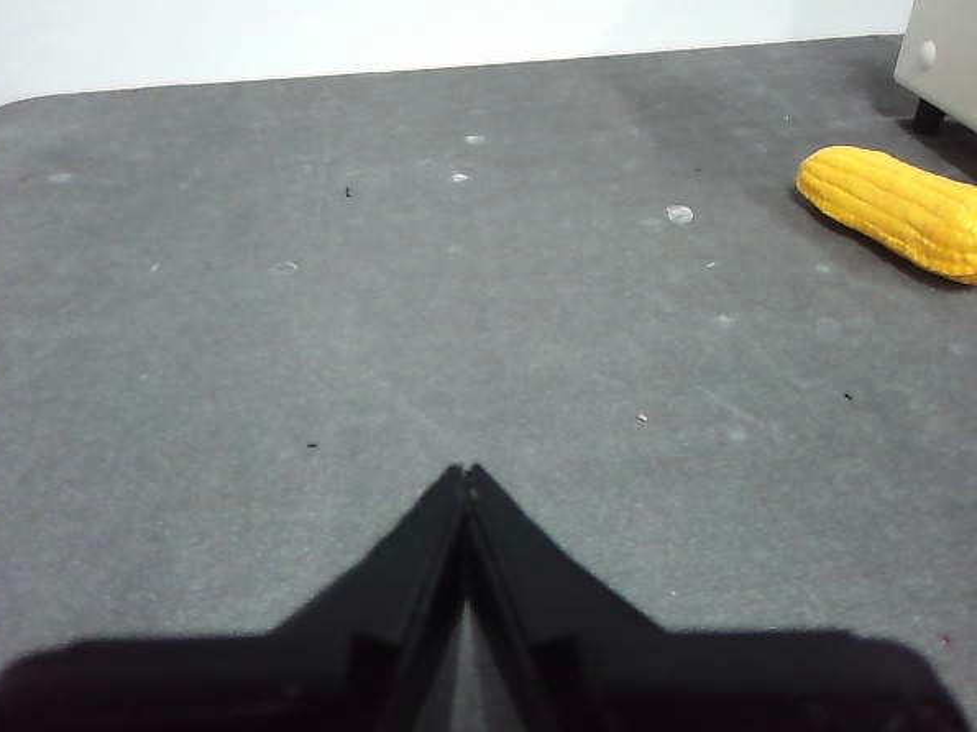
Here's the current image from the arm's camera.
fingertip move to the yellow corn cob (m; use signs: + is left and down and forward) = -0.219, -0.001, 0.255
